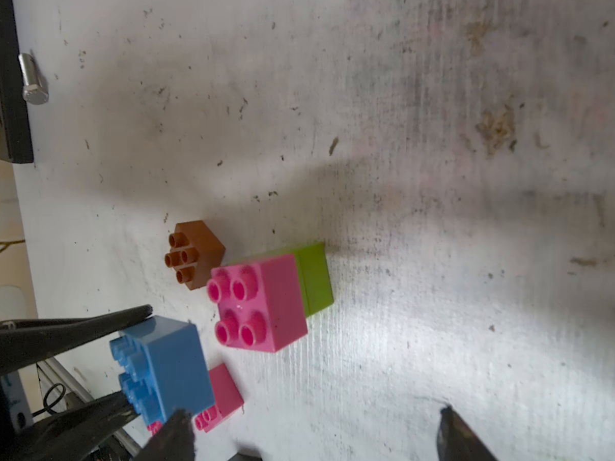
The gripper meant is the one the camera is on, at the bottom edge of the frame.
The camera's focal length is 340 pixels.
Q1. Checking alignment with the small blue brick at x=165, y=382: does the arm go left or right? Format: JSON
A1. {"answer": "left"}

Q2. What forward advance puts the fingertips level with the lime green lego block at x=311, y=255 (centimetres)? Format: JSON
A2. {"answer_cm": 8.2}

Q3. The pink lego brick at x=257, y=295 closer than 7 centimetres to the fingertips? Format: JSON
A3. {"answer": true}

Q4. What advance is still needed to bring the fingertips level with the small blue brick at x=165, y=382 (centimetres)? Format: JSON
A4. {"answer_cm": 4.2}

